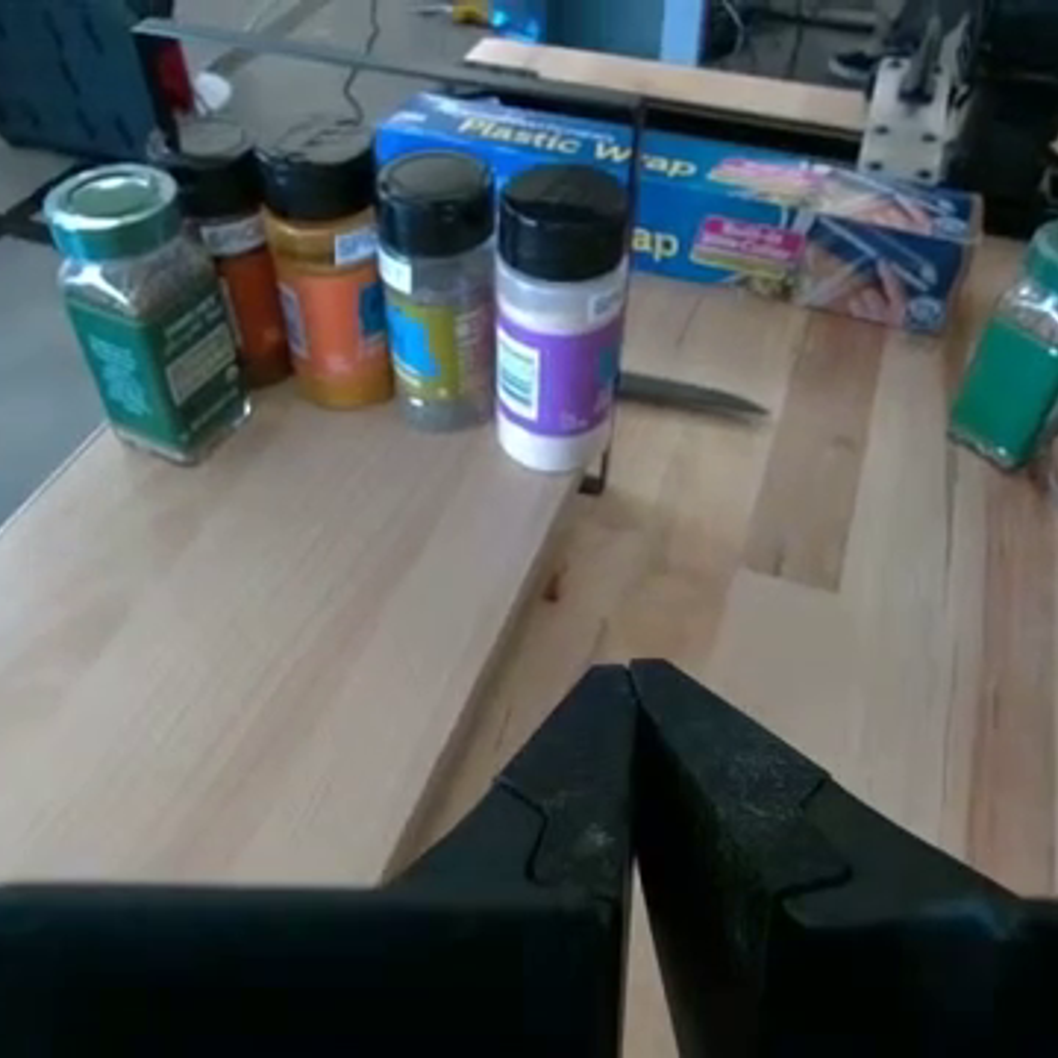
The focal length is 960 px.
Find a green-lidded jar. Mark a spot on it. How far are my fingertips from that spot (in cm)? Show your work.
Where the fingertips would meet: pixel (618, 704), depth ≈ 11.0 cm
Green-lidded jar: pixel (154, 327), depth ≈ 34.0 cm
Ahead = object depth - fingertip depth = 34.0 - 11.0 = 23.0 cm
Right of the fingertips ≈ -14.5 cm
Down from the fingertips ≈ -9.5 cm
Distance = sqrt(ahead^2 + right^2 + down^2) = sqrt(23.0^2 + (-14.5)^2 + (-9.5)^2) = 28.8 cm
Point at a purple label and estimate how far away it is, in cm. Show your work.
Location: (559, 368)
Opposite edges: (498, 374), (615, 374)
Apparent span = 615 - 498 = 117 px
True span ≈ 4.4 cm
Distance from the camera = focal length * true span / apparent span = 960 * 4.4 / 117 = 36.1 cm
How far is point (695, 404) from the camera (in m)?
0.481
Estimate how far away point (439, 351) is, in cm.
37.0
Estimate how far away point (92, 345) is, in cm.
35.2
